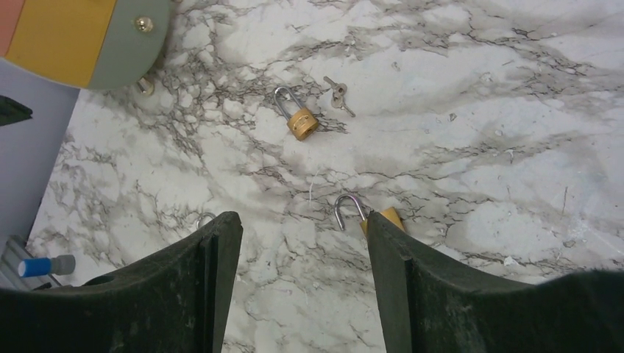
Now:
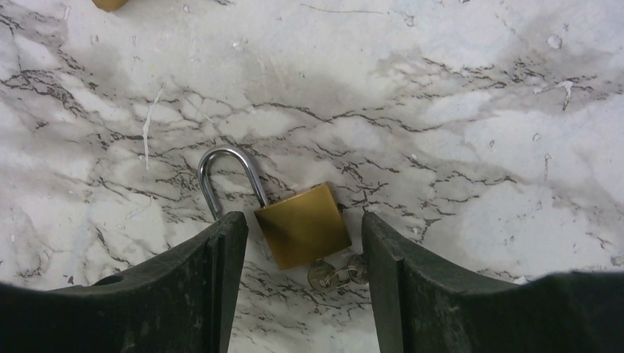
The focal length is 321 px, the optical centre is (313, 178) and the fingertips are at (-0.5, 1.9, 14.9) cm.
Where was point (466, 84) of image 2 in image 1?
[458, 155]
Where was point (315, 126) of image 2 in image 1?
[386, 181]
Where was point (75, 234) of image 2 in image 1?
[274, 239]
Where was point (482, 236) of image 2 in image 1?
[480, 232]
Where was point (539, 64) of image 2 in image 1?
[493, 143]
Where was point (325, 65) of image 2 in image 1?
[390, 153]
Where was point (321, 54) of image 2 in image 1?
[388, 149]
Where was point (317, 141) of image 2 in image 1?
[388, 187]
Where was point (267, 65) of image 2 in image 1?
[364, 155]
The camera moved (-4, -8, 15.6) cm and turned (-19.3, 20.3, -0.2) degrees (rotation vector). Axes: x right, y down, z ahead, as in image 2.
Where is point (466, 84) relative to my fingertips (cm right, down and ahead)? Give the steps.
Match in image 1: (458, 155)
Lens distortion: small
Corrected for the turn = (458, 155) rotated by (19.3, -20.3, 0.2) degrees = (341, 46)
Parallax in x = 341 - 466 = -125 px
Pixels from centre = 341 - 313 = 28 px
Depth = (focal length * move right - pixels from centre * move ahead) / parallax = (321 * (-4) - 28 * 15.6) / (-125) = (-1284 - 436.8) / (-125) = -1720.8 / (-125) = 13.8 cm
Right of the camera = (x - centre x) * depth / focal length = (466 - 313) * 13.8 / 321 = 6.6 cm
Down from the camera = (y - centre y) * depth / focal length = (84 - 178) * 13.8 / 321 = -4.0 cm
From the fingertips = (right, down, depth) - fingertips = (6.6, -4.0, 13.8) - (-0.5, 1.9, 14.9) = (7.1, -5.9, -1.1) cm
Is that point where the fingertips would close? no
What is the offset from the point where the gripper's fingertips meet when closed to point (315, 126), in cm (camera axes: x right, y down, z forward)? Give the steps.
Match in image 1: (386, 181)
Lens distortion: small
Corrected for the turn = (386, 181) rotated by (19.3, -20.3, 0.2) degrees = (271, 69)
Parallax in y = 69 - 126 = -57 px
Pixels from centre = 69 - 178 = -109 px
Depth = (focal length * move down - pixels from centre * move ahead) / parallax = (321 * (-8) - (-109) * 15.6) / (-57) = (-2568 - (-1700.4)) / (-57) = -867.6 / (-57) = 15.2 cm
Right of the camera = (x - centre x) * depth / focal length = (315 - 313) * 15.2 / 321 = 0.1 cm
Down from the camera = (y - centre y) * depth / focal length = (126 - 178) * 15.2 / 321 = -2.5 cm
From the fingertips = (right, down, depth) - fingertips = (0.1, -2.5, 15.2) - (-0.5, 1.9, 14.9) = (0.6, -4.4, 0.3) cm
Is that point where the fingertips would close? no
